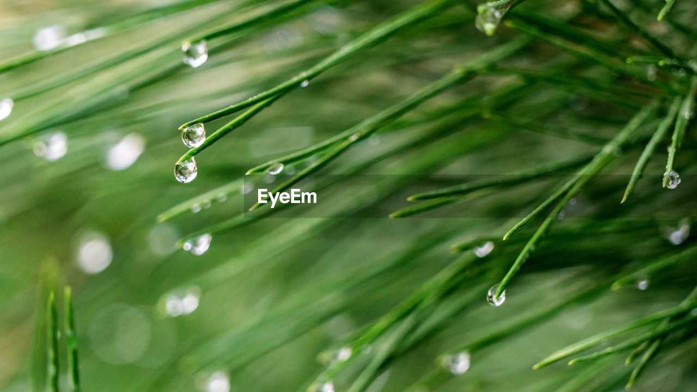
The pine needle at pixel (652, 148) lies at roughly 10 cm from the camera.
